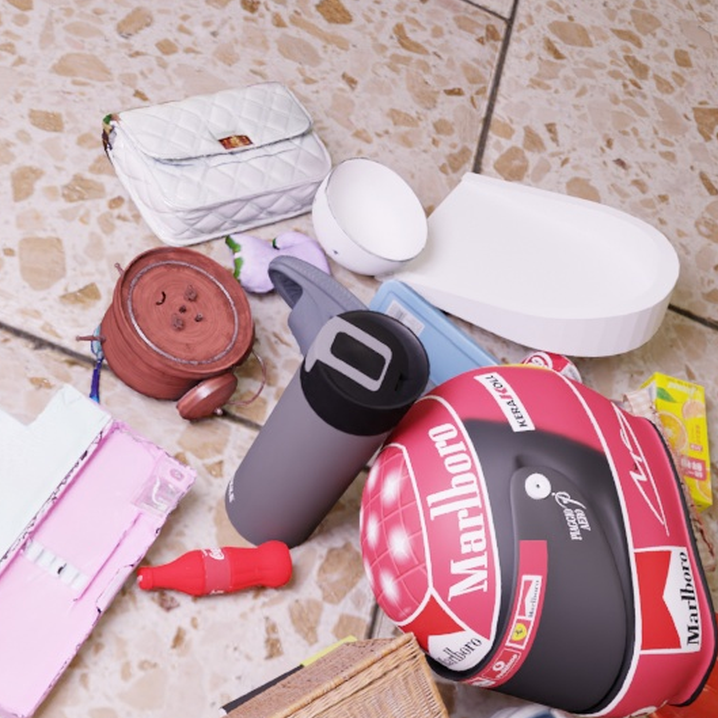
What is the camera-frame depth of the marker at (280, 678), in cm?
95.5
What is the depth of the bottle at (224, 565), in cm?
96.9
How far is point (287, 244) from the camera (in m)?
1.133
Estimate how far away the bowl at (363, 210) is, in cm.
118.1
